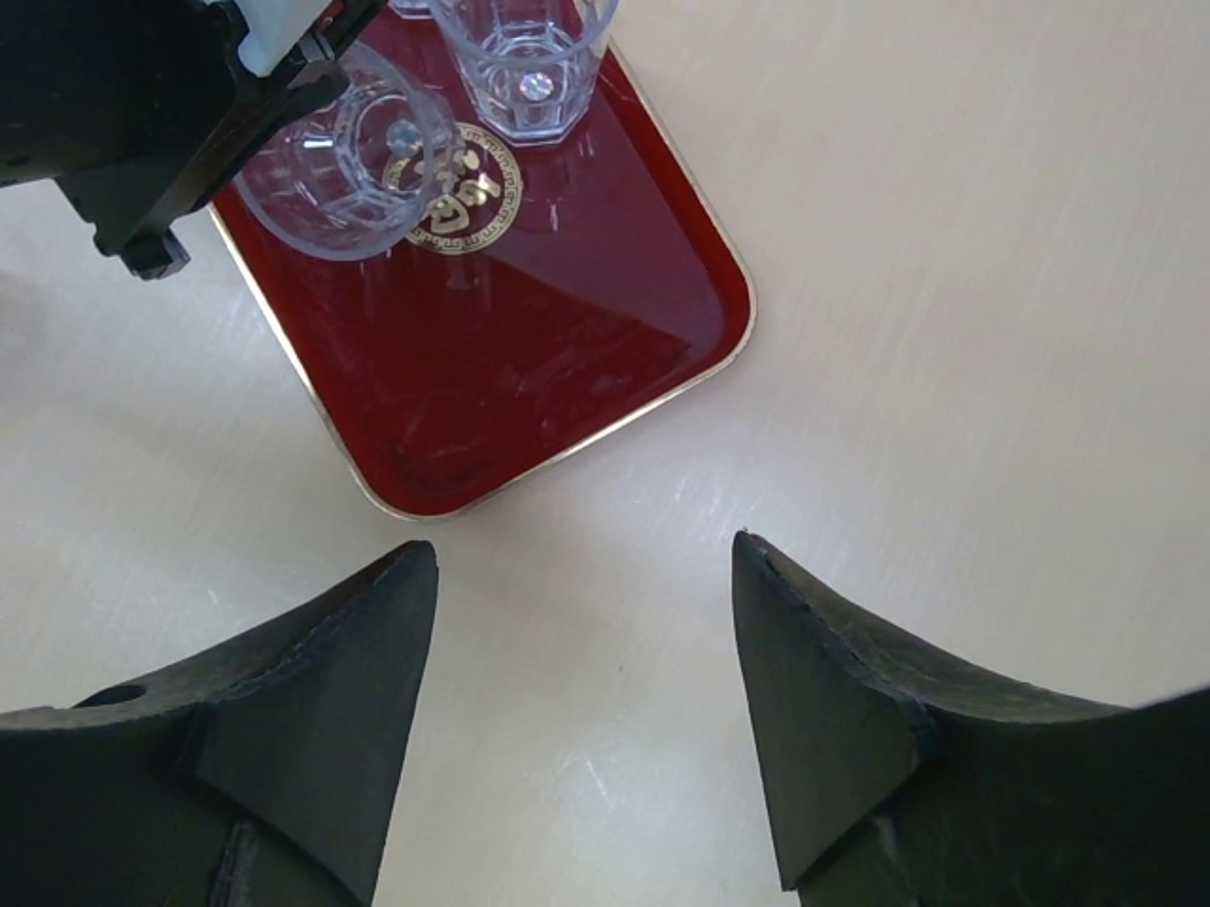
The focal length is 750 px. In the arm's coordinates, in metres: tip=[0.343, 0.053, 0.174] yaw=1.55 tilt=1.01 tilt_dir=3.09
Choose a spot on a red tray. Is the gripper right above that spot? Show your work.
Red tray: pixel (543, 312)
Where the gripper would land: (577, 556)
Error right in the picture: about -0.013 m
Error up in the picture: about 0.097 m
Picture right, in the arm's axes = (cos(yaw), sin(yaw)) = (cos(1.55), sin(1.55)) = (0.021, 1.000)
Picture up, in the arm's axes = (-sin(yaw), cos(yaw)) = (-1.000, 0.021)
Move = error right * picture right + error up * picture up = -0.013 * (0.021, 1.000) + 0.097 * (-1.000, 0.021) = (-0.097, -0.011) m
Target = tip + move = (0.343, 0.053) + (-0.097, -0.011) = (0.246, 0.042) m
Distance to move = sqrt((-0.097)^2 + (-0.011)^2) = 0.098 m
Lined up (within 0.02 m)? 0.098 >= 0.02, so no
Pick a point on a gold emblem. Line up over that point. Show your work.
Gold emblem: pixel (467, 218)
Where the gripper would land: (577, 556)
Error right in the picture: about -0.043 m
Error up in the picture: about 0.135 m
Picture right, in the arm's axes = (cos(yaw), sin(yaw)) = (cos(1.55), sin(1.55)) = (0.021, 1.000)
Picture up, in the arm's axes = (-sin(yaw), cos(yaw)) = (-1.000, 0.021)
Move = error right * picture right + error up * picture up = -0.043 * (0.021, 1.000) + 0.135 * (-1.000, 0.021) = (-0.136, -0.040) m
Target = tip + move = (0.343, 0.053) + (-0.136, -0.040) = (0.207, 0.013) m
Distance to move = sqrt((-0.136)^2 + (-0.040)^2) = 0.142 m
Lined up already (within 0.02 m)? 0.142 >= 0.02, so no
